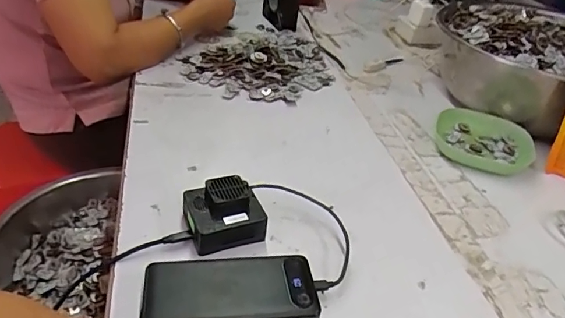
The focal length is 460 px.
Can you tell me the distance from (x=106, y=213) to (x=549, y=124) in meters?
0.80

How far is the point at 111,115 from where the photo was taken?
95.4 cm

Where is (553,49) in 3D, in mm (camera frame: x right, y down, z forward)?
(437, -177, 750)

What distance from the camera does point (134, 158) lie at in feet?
1.99

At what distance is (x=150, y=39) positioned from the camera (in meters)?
0.82

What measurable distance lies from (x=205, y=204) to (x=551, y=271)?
1.291ft

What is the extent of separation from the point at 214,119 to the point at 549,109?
523mm

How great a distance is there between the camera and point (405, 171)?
2.169 ft

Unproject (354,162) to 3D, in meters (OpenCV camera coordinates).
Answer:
(0.103, 0.005, 0.663)

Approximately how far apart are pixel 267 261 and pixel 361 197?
0.19m

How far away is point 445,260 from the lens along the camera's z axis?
0.52m

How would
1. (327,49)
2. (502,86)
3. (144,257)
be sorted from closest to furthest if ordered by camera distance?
(144,257)
(502,86)
(327,49)

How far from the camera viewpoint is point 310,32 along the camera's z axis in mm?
1105

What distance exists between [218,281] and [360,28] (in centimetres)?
89.3

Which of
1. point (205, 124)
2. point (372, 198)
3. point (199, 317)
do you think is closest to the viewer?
point (199, 317)

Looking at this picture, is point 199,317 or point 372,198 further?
point 372,198

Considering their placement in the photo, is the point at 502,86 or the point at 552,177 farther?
the point at 502,86

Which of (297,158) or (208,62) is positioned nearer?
(297,158)

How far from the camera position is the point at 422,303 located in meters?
0.47

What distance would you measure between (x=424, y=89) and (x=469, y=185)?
305 millimetres

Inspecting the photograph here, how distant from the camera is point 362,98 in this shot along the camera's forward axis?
0.84 metres

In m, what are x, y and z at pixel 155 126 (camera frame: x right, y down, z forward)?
(-0.185, -0.048, 0.675)

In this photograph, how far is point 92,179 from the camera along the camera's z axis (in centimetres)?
90.2
